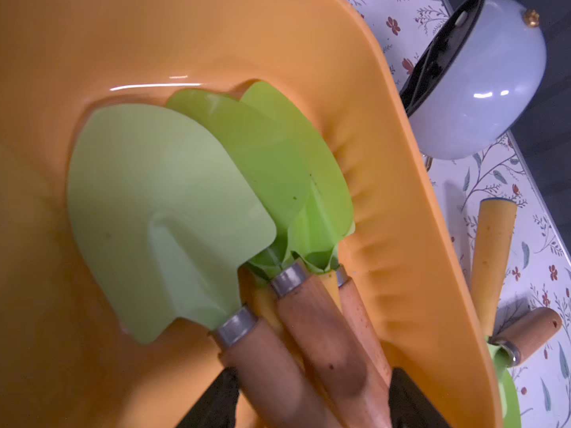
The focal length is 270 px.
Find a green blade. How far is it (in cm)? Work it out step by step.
Position in the image: (170, 219)
Edges: (95, 111), (226, 318)
Size in pixels = sqrt((226 - 95)^2 + (318 - 111)^2) = 245 px
Actual size ≈ 10.2 cm
Depth = focal length * actual size / size in pixels = 270 * 10.2 / 245 = 11.2 cm
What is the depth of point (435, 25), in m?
0.28
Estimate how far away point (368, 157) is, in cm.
15.2
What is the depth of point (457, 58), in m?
0.14
